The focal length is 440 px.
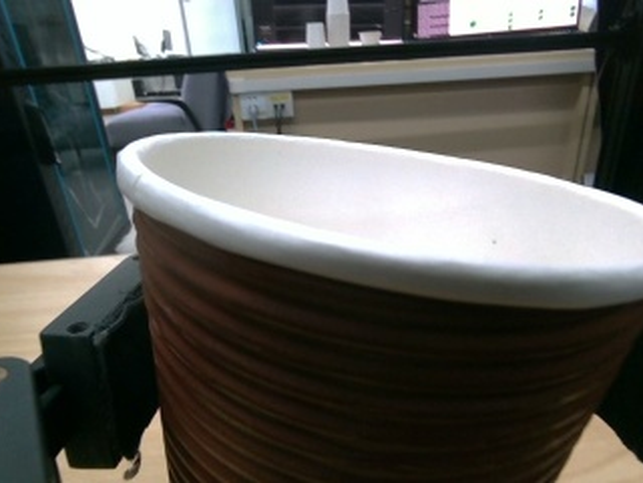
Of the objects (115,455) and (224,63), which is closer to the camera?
(115,455)

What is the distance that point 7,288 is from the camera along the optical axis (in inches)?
14.12

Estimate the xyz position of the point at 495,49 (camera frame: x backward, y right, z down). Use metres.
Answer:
(-1.049, 0.423, -0.467)

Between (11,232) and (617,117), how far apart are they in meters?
1.72

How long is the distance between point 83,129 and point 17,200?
63.2 cm

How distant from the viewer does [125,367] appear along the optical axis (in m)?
0.07

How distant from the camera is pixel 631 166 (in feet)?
3.67

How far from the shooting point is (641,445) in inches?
2.77

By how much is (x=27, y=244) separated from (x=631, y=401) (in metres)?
1.58

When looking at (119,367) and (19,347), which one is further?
(19,347)

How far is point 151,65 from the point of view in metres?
1.01

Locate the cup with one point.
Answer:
(406, 333)

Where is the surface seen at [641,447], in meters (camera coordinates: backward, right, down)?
(-0.070, 0.053, 0.034)

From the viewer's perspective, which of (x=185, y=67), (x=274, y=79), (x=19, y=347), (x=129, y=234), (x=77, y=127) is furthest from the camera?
(x=129, y=234)

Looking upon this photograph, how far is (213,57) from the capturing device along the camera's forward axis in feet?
3.36

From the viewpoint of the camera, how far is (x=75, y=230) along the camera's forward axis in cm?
159.8

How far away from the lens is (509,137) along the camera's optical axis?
151.2 centimetres

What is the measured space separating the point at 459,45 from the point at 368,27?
778 millimetres
